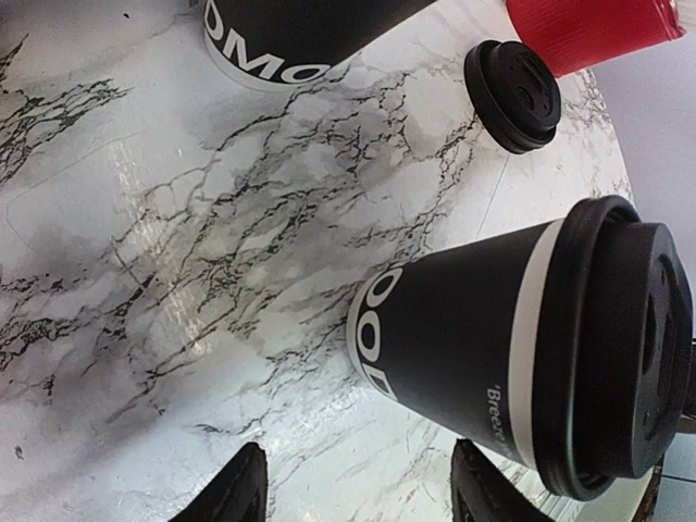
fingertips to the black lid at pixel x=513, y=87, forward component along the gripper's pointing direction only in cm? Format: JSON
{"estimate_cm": 17.7}

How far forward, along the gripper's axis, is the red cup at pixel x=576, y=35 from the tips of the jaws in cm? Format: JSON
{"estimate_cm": 24.5}

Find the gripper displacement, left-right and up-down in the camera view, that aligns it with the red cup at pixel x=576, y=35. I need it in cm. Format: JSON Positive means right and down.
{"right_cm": 19.8, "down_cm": -17.6}

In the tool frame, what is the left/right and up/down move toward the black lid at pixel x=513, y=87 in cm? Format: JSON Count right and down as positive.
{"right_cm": 10.4, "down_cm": -10.9}

